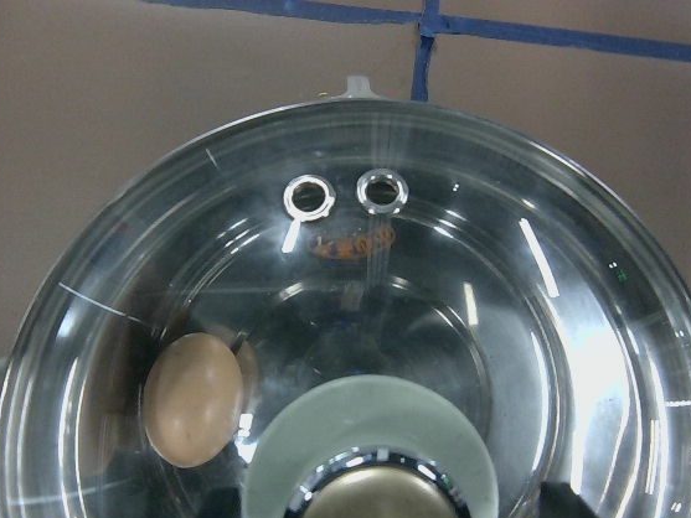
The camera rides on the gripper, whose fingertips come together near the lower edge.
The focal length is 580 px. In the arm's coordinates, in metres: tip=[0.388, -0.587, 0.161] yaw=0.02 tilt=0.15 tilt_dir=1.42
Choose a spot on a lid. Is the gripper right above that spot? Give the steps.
Lid: at (318, 244)
Where the gripper would land: (386, 504)
Offset right in the picture ≈ -0.019 m
Offset up in the picture ≈ 0.085 m
Picture right, in the arm's axes = (cos(yaw), sin(yaw)) = (cos(0.02), sin(0.02)) = (1.000, 0.020)
Picture up, in the arm's axes = (-sin(yaw), cos(yaw)) = (-0.020, 1.000)
Move = offset right × picture right + offset up × picture up = -0.019 × (1.000, 0.020) + 0.085 × (-0.020, 1.000) = (-0.021, 0.085) m
Goal = tip + move = (0.388, -0.587) + (-0.021, 0.085) = (0.367, -0.502) m
Length of the move = √((-0.021)² + 0.085²) = 0.088 m
Lined up (within 0.02 m)? 0.088 ≥ 0.02, so no
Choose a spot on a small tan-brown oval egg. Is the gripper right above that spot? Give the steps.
Small tan-brown oval egg: at (194, 384)
Where the gripper would land: (386, 504)
Offset right in the picture ≈ -0.074 m
Offset up in the picture ≈ 0.024 m
Picture right, in the arm's axes = (cos(yaw), sin(yaw)) = (cos(0.02), sin(0.02)) = (1.000, 0.020)
Picture up, in the arm's axes = (-sin(yaw), cos(yaw)) = (-0.020, 1.000)
Move = offset right × picture right + offset up × picture up = -0.074 × (1.000, 0.020) + 0.024 × (-0.020, 1.000) = (-0.074, 0.023) m
Goal = tip + move = (0.388, -0.587) + (-0.074, 0.023) = (0.314, -0.564) m
Length of the move = √((-0.074)² + 0.023²) = 0.077 m
Lined up (within 0.02 m)? 0.077 ≥ 0.02, so no
